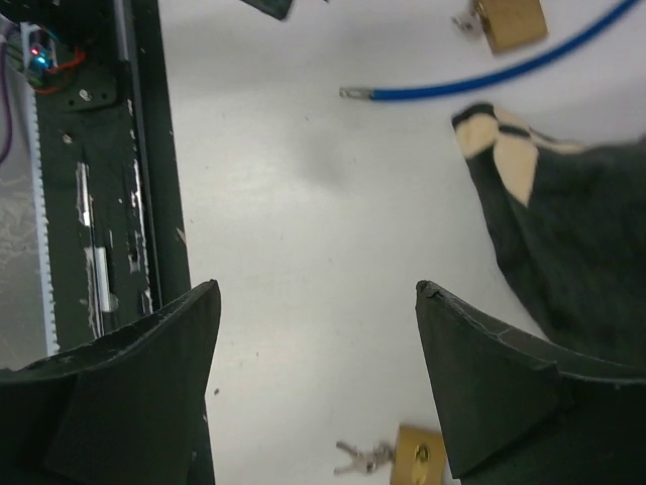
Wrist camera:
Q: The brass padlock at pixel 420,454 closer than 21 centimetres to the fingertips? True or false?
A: False.
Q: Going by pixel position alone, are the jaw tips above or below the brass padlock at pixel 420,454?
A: Above.
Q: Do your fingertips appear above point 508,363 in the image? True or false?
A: True.
